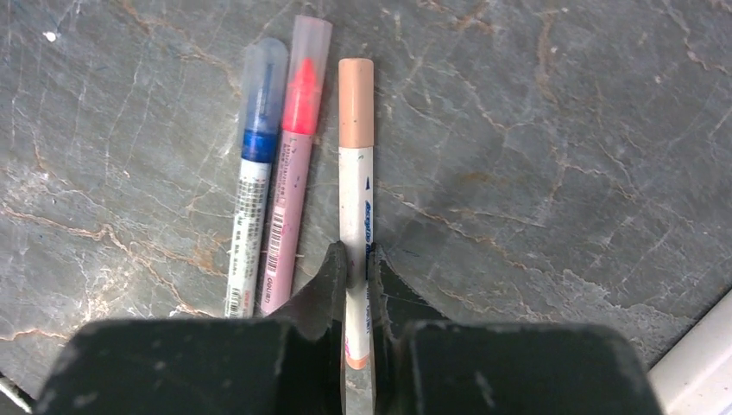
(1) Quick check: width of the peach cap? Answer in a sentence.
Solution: To grasp the peach cap, the gripper must open about 1.2 cm.
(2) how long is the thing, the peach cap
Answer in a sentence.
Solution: The estimate for the length of the peach cap is 3.0 cm.
